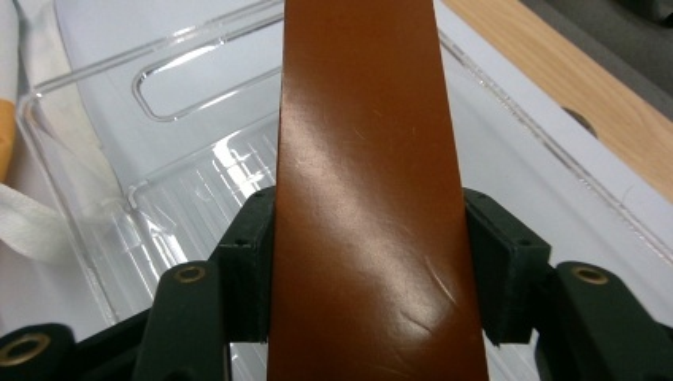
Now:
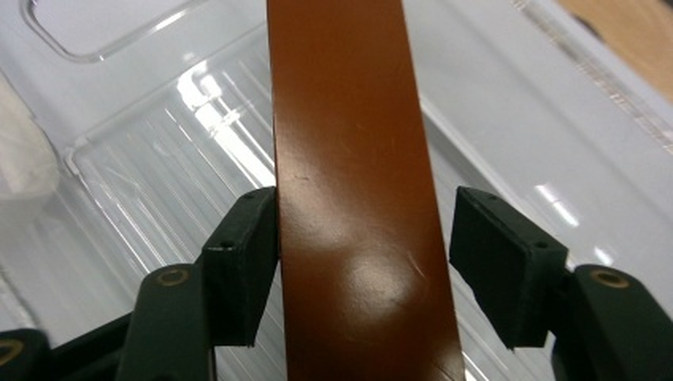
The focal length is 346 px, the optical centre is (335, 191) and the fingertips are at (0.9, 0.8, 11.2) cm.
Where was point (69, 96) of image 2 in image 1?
[140, 145]
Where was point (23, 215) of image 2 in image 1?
[86, 239]
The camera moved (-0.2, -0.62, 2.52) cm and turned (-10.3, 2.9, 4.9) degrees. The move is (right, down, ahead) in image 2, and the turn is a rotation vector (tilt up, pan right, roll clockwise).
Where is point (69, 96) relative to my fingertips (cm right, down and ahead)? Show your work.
Match in image 1: (140, 145)
Lens distortion: small
Corrected for the turn = (140, 145) rotated by (10.3, -2.9, -4.9) degrees = (102, 96)
Shift in x = 102 - 69 = 33 px
Pixels from centre = 102 - 335 = -233 px
Depth = (focal length × move right - pixels from centre × move ahead) / shift = (346 × (-0.2) - (-233) × 2.52) / 33 = (-69.2 - (-587.16)) / 33 = 517.96 / 33 = 15.7 cm
Right of the camera ≈ -12.2 cm
Down from the camera ≈ -4.4 cm
Offset = (right, down, depth) - fingertips = (-12.2, -4.4, 15.7) - (0.9, 0.8, 11.2) = (-13.1, -5.2, 4.5) cm
If I closed now, would that point be between the fingertips? no
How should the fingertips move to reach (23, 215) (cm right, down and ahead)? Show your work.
Match in image 1: (86, 239)
Lens distortion: small
Corrected for the turn = (86, 239) rotated by (10.3, -2.9, -4.9) degrees = (65, 200)
Shift in x = 65 - 23 = 42 px
Pixels from centre = 65 - 335 = -270 px
Depth = (focal length × move right - pixels from centre × move ahead) / shift = (346 × (-0.2) - (-270) × 2.52) / 42 = (-69.2 - (-680.4)) / 42 = 611.2 / 42 = 14.6 cm
Right of the camera = (x - centre x) × depth / focal length = (23 - 335) × 14.6 / 346 = -13.2 cm
Down from the camera = (y - centre y) × depth / focal length = (215 - 191) × 14.6 / 346 = 1.0 cm
Offset = (right, down, depth) - fingertips = (-13.2, 1.0, 14.6) - (0.9, 0.8, 11.2) = (-14.1, 0.2, 3.4) cm
If I closed now, would that point be between the fingertips? no
